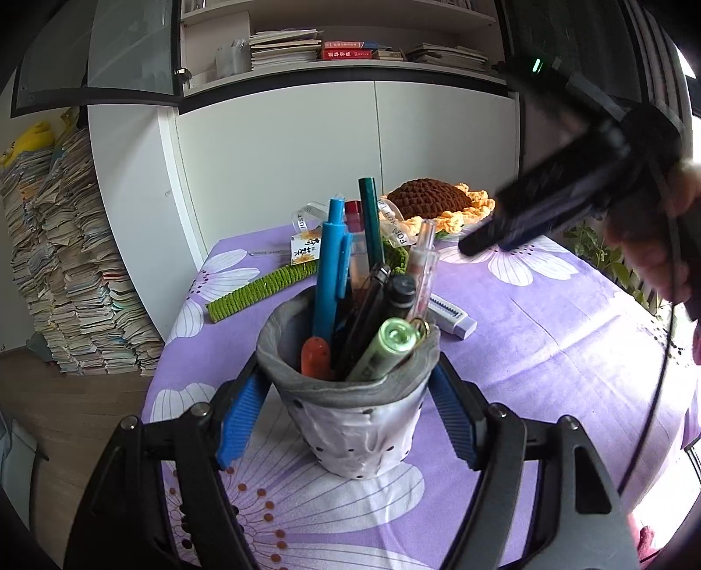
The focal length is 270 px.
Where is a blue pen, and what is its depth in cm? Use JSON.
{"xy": [332, 256], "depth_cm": 9.7}
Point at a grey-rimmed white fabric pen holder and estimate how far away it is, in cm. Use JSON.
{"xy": [359, 426], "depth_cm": 8.3}
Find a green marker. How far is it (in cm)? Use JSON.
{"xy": [395, 339], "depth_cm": 6.8}
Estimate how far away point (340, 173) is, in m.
0.661
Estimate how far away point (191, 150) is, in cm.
52.4
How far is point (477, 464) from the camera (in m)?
0.060
